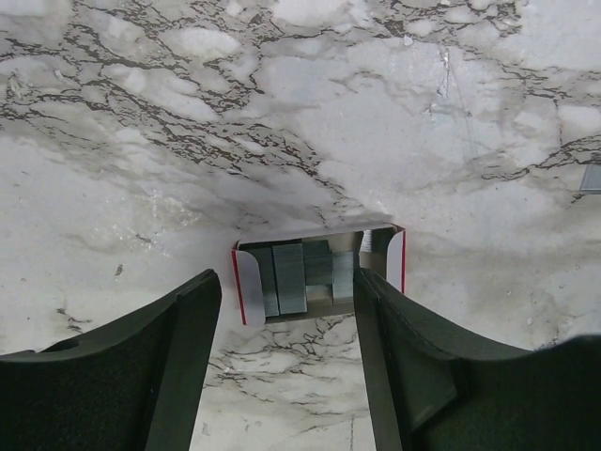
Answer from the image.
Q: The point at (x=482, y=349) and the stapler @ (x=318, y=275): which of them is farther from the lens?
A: the stapler @ (x=318, y=275)
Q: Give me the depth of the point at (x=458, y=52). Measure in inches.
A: 5.4 inches
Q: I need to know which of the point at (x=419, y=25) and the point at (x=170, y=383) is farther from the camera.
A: the point at (x=419, y=25)
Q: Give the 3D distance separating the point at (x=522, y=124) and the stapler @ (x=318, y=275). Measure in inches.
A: 4.2 inches
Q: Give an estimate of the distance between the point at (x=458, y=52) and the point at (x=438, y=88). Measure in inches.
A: 0.6 inches
